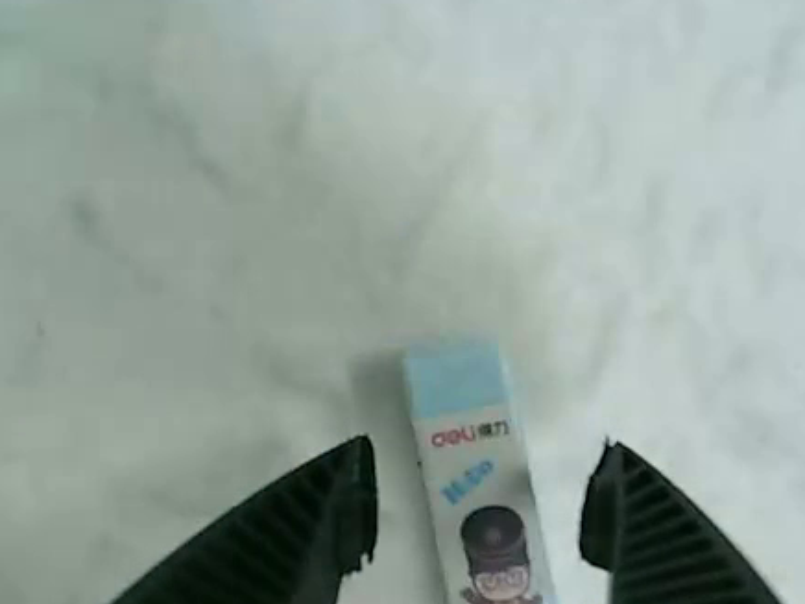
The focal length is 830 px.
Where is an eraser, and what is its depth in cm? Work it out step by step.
Position in the image: (503, 597)
Opposite edges: (438, 547), (538, 526)
Span in pixels = sqrt((538 - 438)^2 + (547 - 526)^2) = 102 px
Actual span ≈ 1.6 cm
Distance from the camera = focal length * actual span / span in pixels = 830 * 1.6 / 102 = 13.0 cm
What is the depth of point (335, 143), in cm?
14.1
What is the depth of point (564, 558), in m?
0.146
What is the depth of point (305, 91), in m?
0.141
